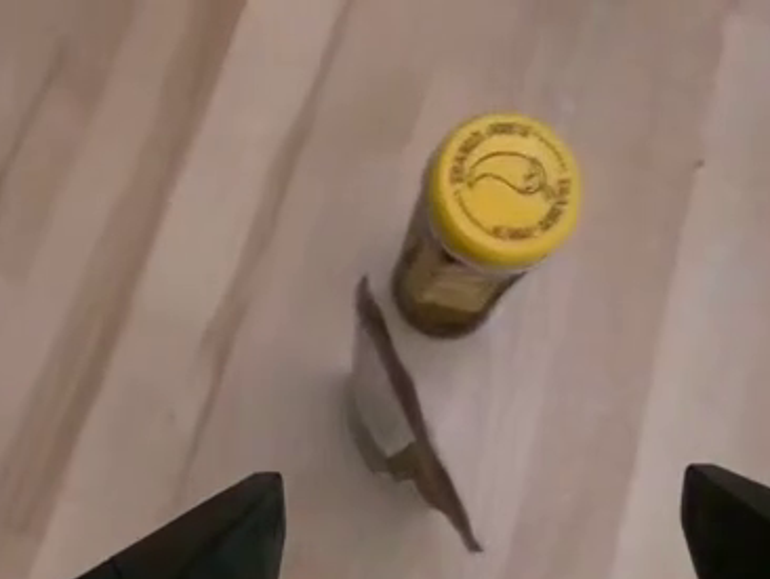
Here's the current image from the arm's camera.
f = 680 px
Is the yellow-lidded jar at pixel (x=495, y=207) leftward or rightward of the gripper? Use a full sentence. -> To center on the yellow-lidded jar at pixel (x=495, y=207), the arm must translate right.
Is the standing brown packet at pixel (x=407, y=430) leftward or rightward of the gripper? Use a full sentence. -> To center on the standing brown packet at pixel (x=407, y=430), the arm must translate left.
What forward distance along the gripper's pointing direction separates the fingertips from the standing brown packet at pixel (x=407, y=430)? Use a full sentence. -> The remaining forward travel before the fingers are even with the standing brown packet at pixel (x=407, y=430) is 3.5 inches.
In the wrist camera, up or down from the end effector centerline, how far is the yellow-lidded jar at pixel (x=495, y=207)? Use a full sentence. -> In the end effector's frame, the yellow-lidded jar at pixel (x=495, y=207)'s up/down displacement from the approach line is 1.3 inches up.
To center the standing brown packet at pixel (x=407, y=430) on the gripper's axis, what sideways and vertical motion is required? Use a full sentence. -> The sideways and vertical offset from the gripper's axis to the standing brown packet at pixel (x=407, y=430) is 0.5 inches left and 1.1 inches down.
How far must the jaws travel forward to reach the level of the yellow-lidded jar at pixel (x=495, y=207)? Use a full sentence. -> Counting only the direction the gripper points, the yellow-lidded jar at pixel (x=495, y=207) is ahead of the jaw tips by 4.6 inches.
